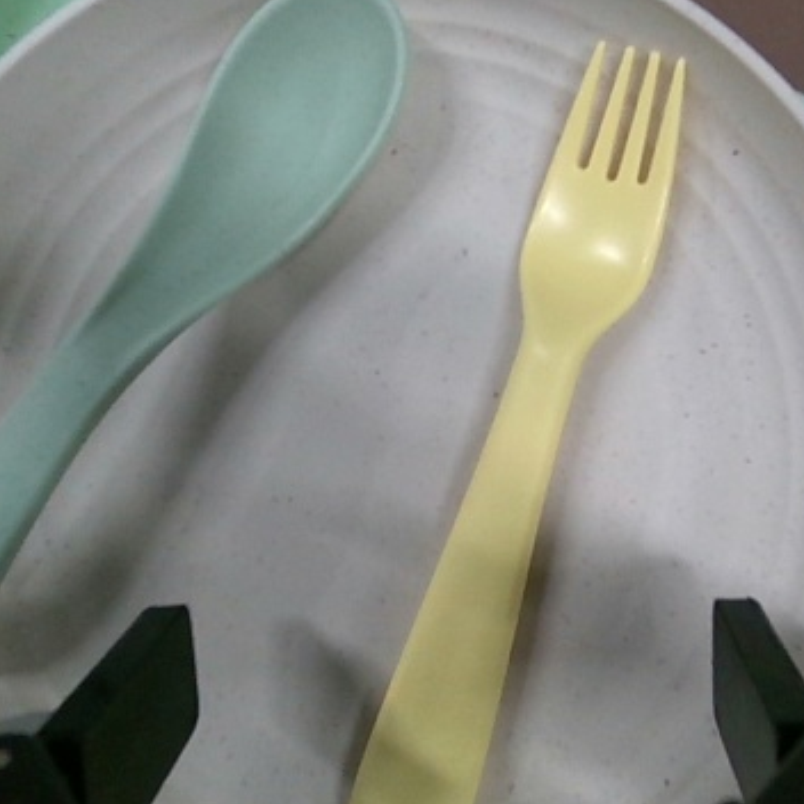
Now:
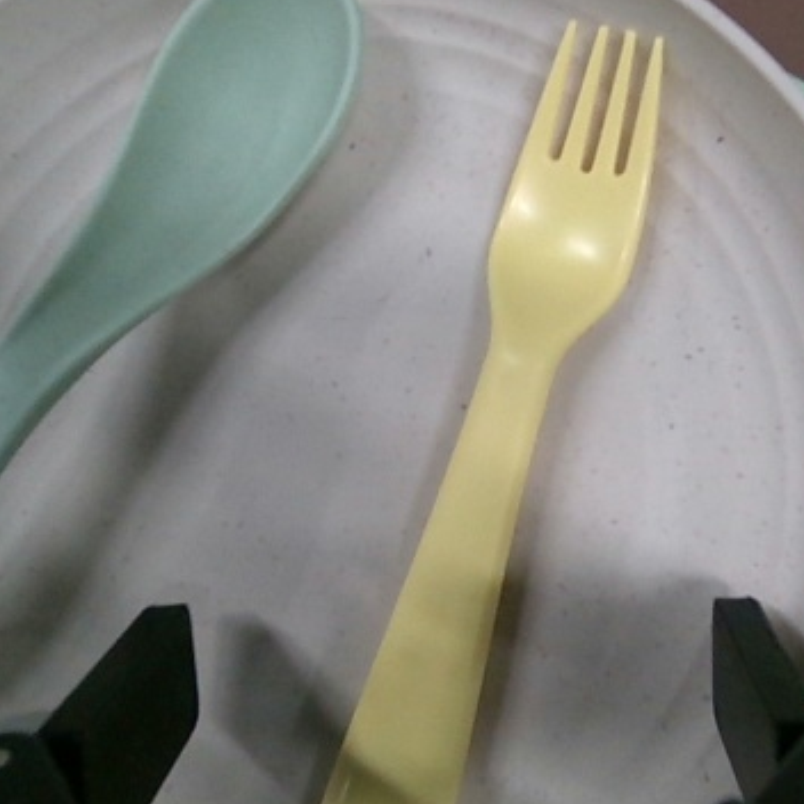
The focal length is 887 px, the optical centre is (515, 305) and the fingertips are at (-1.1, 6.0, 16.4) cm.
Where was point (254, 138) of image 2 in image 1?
[305, 145]
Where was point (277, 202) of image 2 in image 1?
[328, 204]
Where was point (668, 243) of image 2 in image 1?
[685, 246]
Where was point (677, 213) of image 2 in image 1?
[694, 219]
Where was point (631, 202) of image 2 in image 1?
[653, 209]
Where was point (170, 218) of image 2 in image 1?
[226, 218]
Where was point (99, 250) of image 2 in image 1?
[164, 246]
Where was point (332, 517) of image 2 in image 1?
[374, 493]
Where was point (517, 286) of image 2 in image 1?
[547, 285]
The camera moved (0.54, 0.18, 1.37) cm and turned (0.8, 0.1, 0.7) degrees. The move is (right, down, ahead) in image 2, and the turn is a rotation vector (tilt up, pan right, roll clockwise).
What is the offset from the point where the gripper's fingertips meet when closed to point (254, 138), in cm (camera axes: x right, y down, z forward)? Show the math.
Same point in image 1: (305, 145)
Lens distortion: small
Corrected for the turn = (305, 145) rotated by (-0.8, -0.1, -0.7) degrees = (302, 160)
Parallax in x = 302 - 254 = 48 px
Pixels from centre = 302 - 515 = -213 px
Depth = (focal length × move right - pixels from centre × move ahead) / parallax = (887 × 0.54 - (-213) × 1.37) / 48 = (478.98 - (-291.81)) / 48 = 770.79 / 48 = 16.1 cm
Right of the camera = (x - centre x) × depth / focal length = (254 - 515) × 16.1 / 887 = -4.7 cm
Down from the camera = (y - centre y) × depth / focal length = (138 - 305) × 16.1 / 887 = -3.0 cm
Offset = (right, down, depth) - fingertips = (-4.7, -3.0, 16.1) - (-1.1, 6.0, 16.4) = (-3.6, -9.0, -0.3) cm
Between the fingers? no
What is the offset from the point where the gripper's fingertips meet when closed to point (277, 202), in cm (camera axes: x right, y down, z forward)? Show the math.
Same point in image 1: (328, 204)
Lens distortion: small
Corrected for the turn = (328, 204) rotated by (-0.8, -0.1, -0.7) degrees = (326, 219)
Parallax in x = 326 - 277 = 49 px
Pixels from centre = 326 - 515 = -189 px
Depth = (focal length × move right - pixels from centre × move ahead) / parallax = (887 × 0.54 - (-189) × 1.37) / 49 = (478.98 - (-258.93)) / 49 = 737.91 / 49 = 15.1 cm
Right of the camera = (x - centre x) × depth / focal length = (277 - 515) × 15.1 / 887 = -4.1 cm
Down from the camera = (y - centre y) × depth / focal length = (202 - 305) × 15.1 / 887 = -1.8 cm
Offset = (right, down, depth) - fingertips = (-4.1, -1.8, 15.1) - (-1.1, 6.0, 16.4) = (-3.0, -7.8, -1.3) cm
Between the fingers? no
